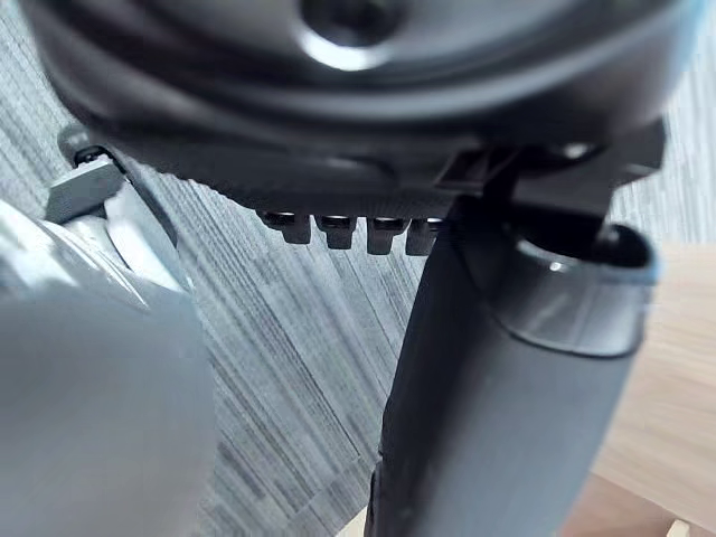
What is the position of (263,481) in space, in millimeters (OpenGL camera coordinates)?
(-200, -362, -618)

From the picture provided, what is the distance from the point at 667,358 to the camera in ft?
1.409

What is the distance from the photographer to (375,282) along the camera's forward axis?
687mm

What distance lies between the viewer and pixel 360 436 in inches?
28.08

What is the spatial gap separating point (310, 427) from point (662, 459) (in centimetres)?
57.0

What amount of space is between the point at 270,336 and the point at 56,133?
1.301 feet

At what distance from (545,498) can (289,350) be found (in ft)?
1.973

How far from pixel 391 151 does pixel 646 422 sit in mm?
624

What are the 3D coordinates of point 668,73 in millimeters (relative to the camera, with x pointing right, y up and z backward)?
(36, 26, -40)

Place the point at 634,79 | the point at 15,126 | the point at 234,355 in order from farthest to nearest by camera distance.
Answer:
the point at 234,355
the point at 15,126
the point at 634,79

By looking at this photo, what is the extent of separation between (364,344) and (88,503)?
22.84 inches

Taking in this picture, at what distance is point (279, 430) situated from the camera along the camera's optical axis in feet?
2.052

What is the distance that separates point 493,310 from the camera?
43 millimetres

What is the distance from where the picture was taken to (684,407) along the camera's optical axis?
0.431m

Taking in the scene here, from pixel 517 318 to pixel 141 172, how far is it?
57.5cm

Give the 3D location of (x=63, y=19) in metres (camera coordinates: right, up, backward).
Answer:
(-0.038, 0.033, -0.039)

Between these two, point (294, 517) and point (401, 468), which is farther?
point (294, 517)

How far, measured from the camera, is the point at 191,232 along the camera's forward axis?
0.511 meters

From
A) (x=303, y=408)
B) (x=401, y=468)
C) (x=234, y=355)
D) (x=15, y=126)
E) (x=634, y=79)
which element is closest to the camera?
(x=634, y=79)

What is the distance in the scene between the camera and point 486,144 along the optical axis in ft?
0.148

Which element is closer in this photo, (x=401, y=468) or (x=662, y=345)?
(x=401, y=468)

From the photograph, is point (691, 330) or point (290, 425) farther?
point (290, 425)

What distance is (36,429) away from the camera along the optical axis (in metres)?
0.106
